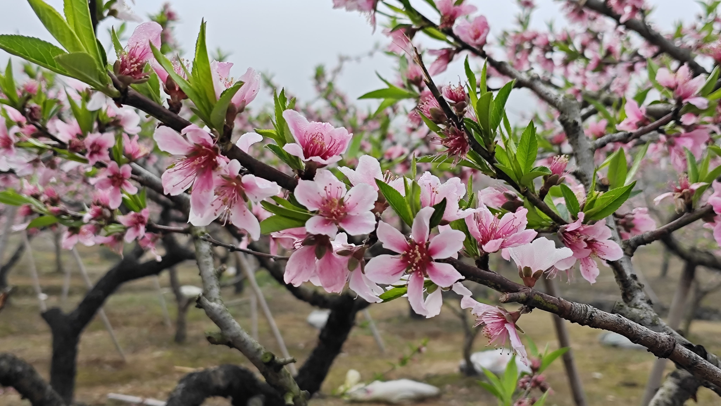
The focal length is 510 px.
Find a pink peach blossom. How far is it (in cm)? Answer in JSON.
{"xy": [417, 261], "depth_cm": 20.4}
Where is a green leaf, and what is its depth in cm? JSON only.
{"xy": [203, 71], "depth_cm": 19.5}
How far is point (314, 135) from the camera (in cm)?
20.7
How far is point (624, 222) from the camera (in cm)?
29.8
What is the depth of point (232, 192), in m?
0.209
